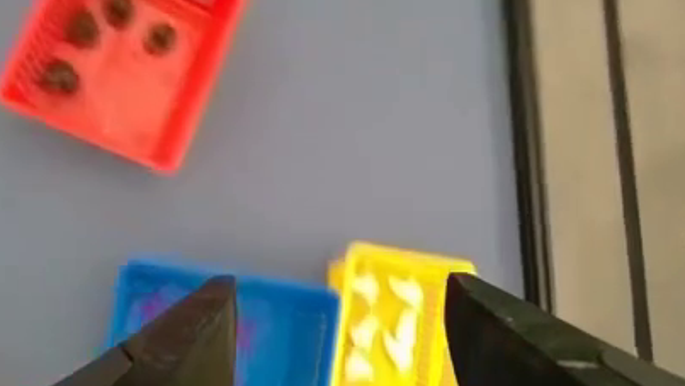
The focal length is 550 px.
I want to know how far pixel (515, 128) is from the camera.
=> Roughly 54.8 cm.
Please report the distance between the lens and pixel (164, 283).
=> The camera is 36.3 cm from pixel (164, 283).
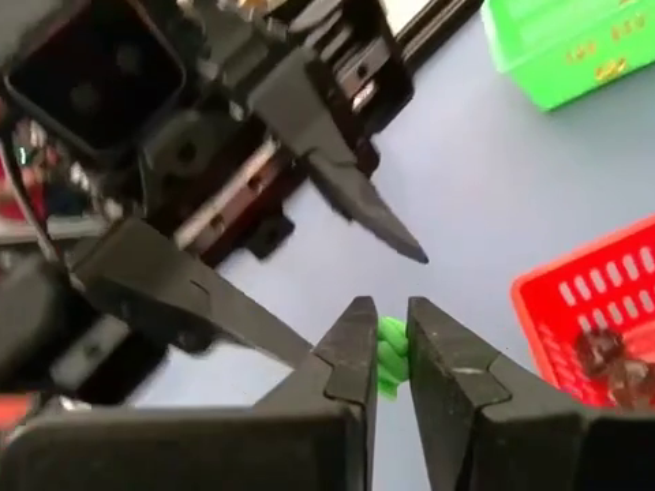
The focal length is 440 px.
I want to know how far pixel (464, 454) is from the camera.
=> Roughly 6.9 cm.
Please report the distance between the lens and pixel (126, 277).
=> The camera is 13.8 cm from pixel (126, 277).
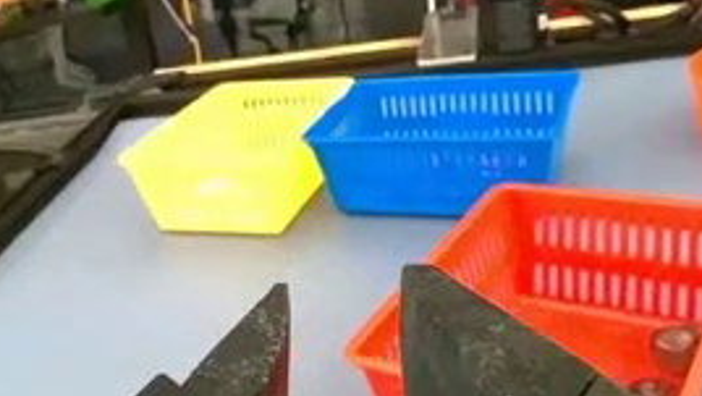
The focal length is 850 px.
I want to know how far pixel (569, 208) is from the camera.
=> Roughly 40.4 cm.
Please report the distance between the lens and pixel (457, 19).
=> The camera is 85.4 cm from pixel (457, 19).
